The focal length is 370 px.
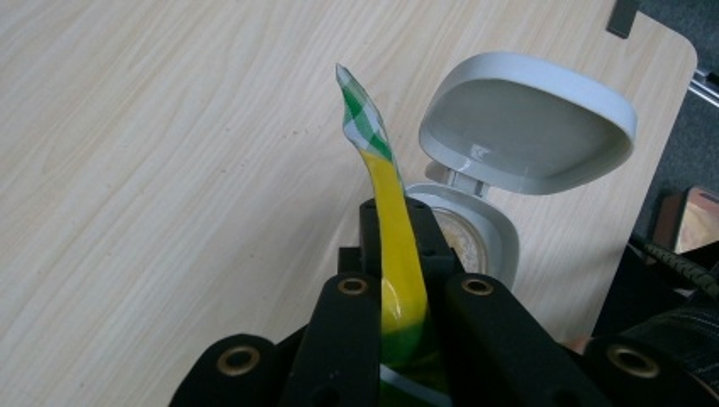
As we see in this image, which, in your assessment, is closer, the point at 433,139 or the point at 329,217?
the point at 433,139

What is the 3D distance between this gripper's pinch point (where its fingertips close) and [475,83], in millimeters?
60

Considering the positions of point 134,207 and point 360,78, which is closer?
point 134,207

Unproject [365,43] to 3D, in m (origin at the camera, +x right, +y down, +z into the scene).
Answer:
(0.005, -0.138, 0.317)

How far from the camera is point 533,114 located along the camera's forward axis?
0.14m

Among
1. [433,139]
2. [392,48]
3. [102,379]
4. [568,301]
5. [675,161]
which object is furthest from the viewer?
[675,161]

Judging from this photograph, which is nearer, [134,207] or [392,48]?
[134,207]

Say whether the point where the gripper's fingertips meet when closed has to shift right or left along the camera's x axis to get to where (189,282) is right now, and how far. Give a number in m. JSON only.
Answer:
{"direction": "left", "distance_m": 0.132}

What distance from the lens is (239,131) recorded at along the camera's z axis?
289mm

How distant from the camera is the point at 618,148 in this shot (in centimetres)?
13.1

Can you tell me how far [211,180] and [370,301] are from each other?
0.795 feet

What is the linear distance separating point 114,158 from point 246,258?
4.97 inches

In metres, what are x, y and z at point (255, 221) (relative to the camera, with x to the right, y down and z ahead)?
(-0.078, 0.013, 0.276)

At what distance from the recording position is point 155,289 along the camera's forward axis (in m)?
0.26

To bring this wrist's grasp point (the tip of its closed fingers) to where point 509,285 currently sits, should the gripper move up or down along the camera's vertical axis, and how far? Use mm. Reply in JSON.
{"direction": "down", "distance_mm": 34}

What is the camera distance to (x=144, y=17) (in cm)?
30.2

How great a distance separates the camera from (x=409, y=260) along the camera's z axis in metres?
0.08

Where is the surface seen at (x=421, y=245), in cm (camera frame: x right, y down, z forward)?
(1.5, 1.0, 9.1)

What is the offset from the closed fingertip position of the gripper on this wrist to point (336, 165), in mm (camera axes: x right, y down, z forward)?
(-28, -38, 178)

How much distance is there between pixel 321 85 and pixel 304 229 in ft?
0.40

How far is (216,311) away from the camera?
260 mm

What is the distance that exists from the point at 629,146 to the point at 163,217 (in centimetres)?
27.9

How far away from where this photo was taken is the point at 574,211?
1.000ft

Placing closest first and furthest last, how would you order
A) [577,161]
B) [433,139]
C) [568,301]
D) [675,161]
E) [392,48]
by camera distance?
[577,161] → [433,139] → [568,301] → [392,48] → [675,161]

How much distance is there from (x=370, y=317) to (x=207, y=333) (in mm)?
232

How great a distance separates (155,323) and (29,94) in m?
0.20

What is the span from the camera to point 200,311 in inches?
10.19
